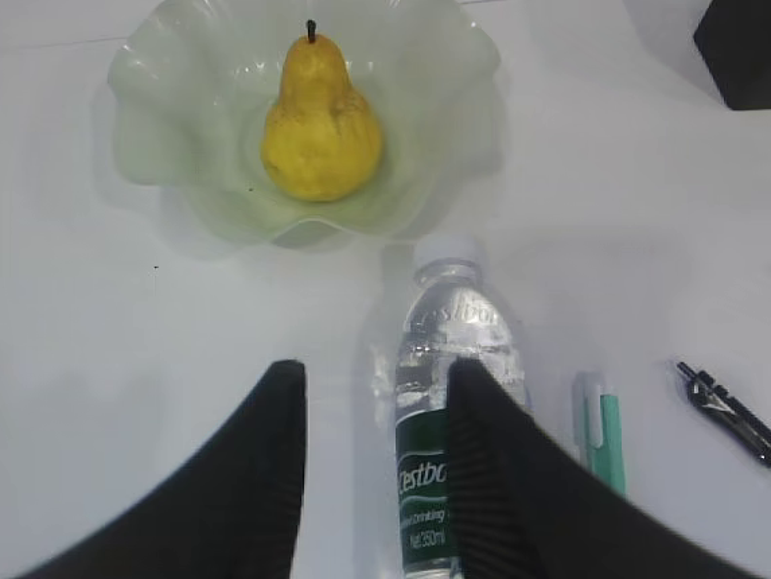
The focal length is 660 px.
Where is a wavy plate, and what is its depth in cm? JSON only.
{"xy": [175, 81], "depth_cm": 39.7}
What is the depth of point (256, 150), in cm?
40.8
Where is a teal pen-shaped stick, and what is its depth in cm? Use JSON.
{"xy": [599, 430], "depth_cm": 30.9}
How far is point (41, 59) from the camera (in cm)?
45.6
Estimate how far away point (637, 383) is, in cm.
33.2
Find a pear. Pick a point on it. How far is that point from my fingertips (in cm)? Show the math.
Where the fingertips would meet: at (376, 408), depth ≈ 12.0 cm
Pear: at (319, 136), depth ≈ 34.0 cm
Forward = object depth − fingertip depth = 34.0 − 12.0 = 22.0 cm
Right of the fingertips ≈ -2.5 cm
Down from the fingertips ≈ -8.2 cm
Distance = √(forward² + right² + down²) = √(22.0² + (-2.5)² + (-8.2)²) = 23.6 cm
